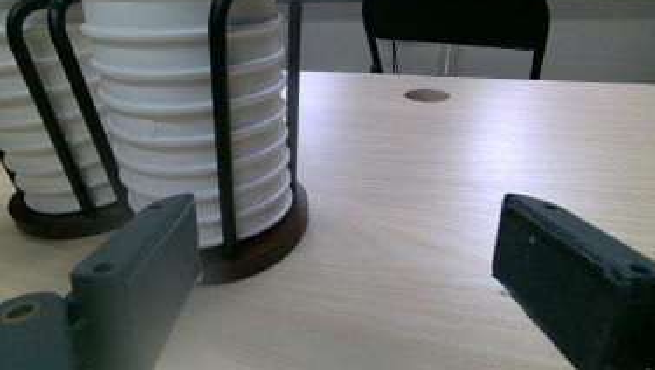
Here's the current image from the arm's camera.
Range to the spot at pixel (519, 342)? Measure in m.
0.153 m
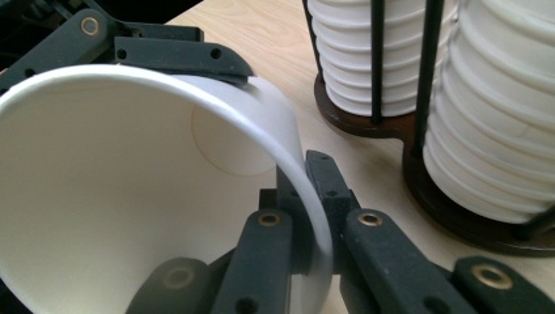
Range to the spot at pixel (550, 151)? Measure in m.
0.098 m
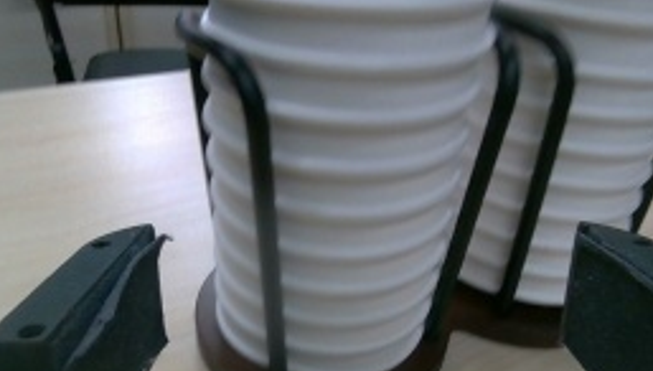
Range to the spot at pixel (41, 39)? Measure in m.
1.375 m
